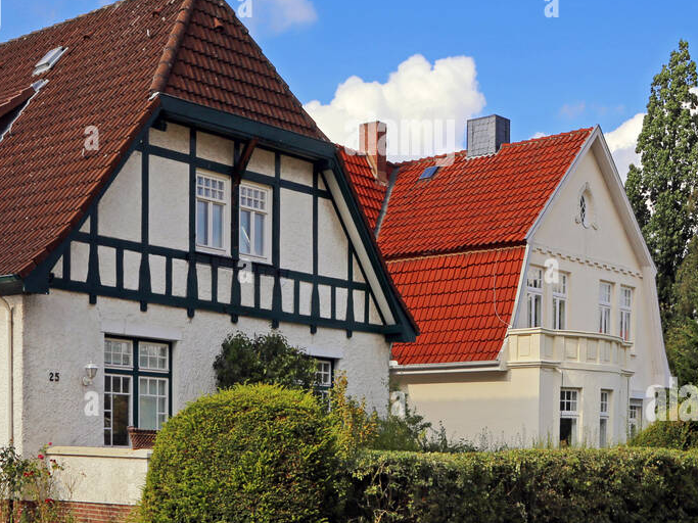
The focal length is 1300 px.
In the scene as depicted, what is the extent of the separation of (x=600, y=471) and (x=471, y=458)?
2615 millimetres

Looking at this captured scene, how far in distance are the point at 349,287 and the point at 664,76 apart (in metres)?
25.8

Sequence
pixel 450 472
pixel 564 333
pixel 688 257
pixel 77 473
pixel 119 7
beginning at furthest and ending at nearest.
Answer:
pixel 688 257 > pixel 564 333 > pixel 119 7 > pixel 77 473 > pixel 450 472

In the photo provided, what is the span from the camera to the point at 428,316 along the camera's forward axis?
30292mm

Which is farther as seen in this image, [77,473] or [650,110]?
[650,110]

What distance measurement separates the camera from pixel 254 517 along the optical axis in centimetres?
1298

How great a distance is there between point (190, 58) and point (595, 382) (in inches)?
529

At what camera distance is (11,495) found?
57.5ft

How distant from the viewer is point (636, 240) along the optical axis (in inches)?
1343

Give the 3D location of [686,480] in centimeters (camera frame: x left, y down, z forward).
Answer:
(-453, 294, 1750)

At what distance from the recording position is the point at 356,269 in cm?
2412

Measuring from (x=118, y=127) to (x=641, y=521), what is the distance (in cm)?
957

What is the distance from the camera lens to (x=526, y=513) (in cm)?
1464

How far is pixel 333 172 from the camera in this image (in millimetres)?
23209

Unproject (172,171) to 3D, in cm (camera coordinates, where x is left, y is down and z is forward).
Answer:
(278, -143, 2056)

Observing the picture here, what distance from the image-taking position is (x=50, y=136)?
21.3 meters

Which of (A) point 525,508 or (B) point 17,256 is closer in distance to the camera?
(A) point 525,508

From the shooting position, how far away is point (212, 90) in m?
21.3

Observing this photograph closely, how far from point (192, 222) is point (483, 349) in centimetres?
988

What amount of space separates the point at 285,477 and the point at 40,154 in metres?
9.81

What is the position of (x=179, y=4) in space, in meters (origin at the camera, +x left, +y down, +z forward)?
(2.93, -4.44, 22.41)

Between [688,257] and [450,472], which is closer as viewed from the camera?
[450,472]

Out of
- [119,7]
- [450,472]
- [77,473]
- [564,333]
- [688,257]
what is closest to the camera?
[450,472]
